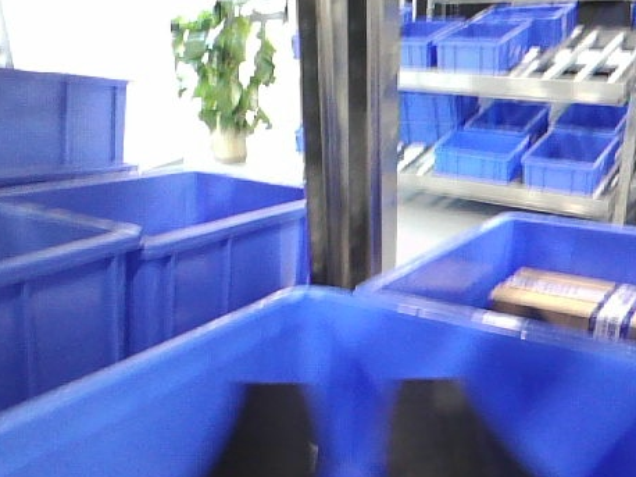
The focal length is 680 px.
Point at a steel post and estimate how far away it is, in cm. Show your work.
Location: (346, 124)
Edge pixels: (303, 120), (397, 116)
Size in pixels = sqrt((397 - 303)**2 + (120 - 116)**2) = 94 px
Real size ~ 12.1 cm
Depth = focal length * real size / size in pixels = 680 * 12.1 / 94 = 87.5 cm
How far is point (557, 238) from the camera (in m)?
0.91
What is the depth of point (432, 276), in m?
0.72
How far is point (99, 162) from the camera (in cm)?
116.9
